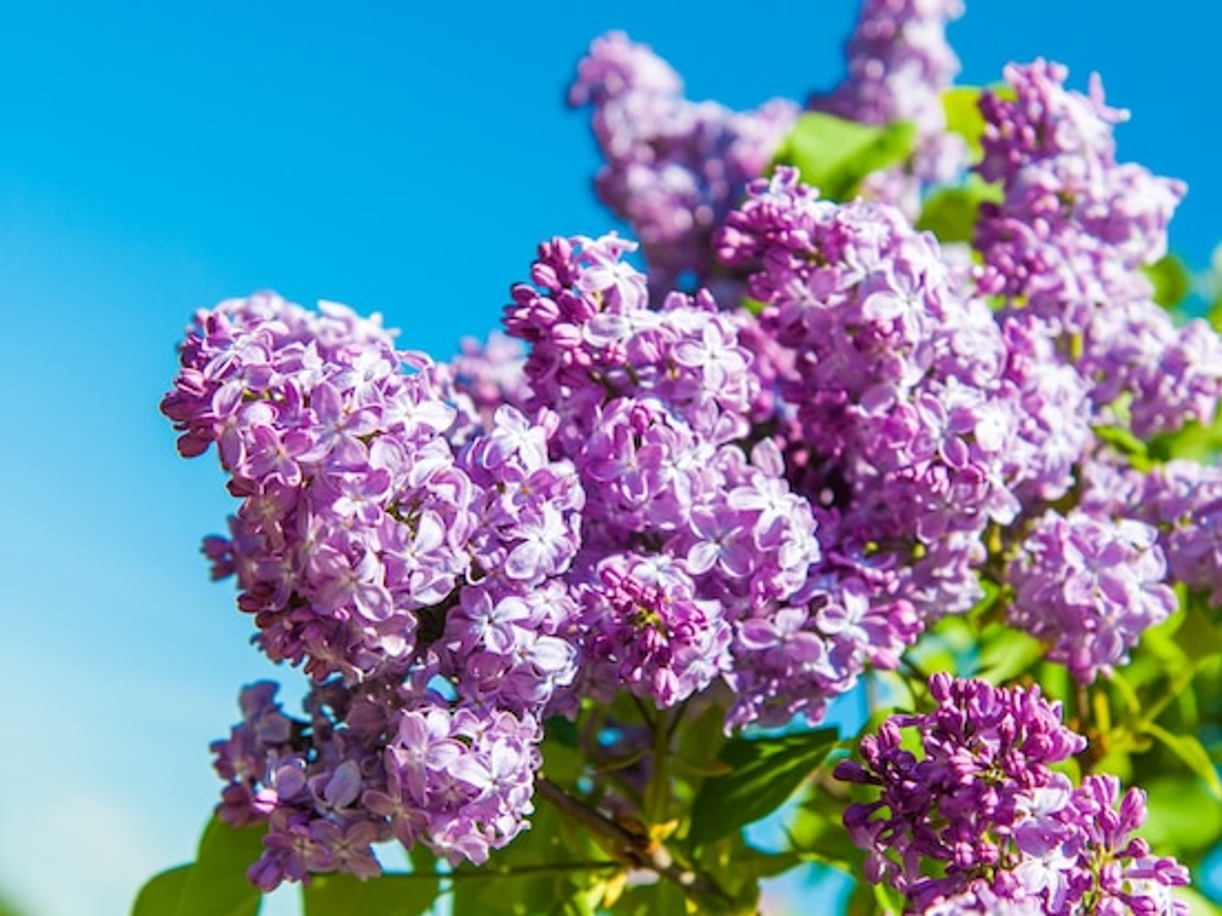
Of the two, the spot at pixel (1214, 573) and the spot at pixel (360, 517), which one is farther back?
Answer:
The spot at pixel (1214, 573), by depth.
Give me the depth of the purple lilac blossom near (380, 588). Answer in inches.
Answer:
Around 22 inches.
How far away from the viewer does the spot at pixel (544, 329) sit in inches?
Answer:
Close to 24 inches.
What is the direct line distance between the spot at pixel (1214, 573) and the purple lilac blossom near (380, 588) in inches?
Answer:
Close to 9 inches.
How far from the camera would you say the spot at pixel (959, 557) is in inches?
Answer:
It's 25 inches away.
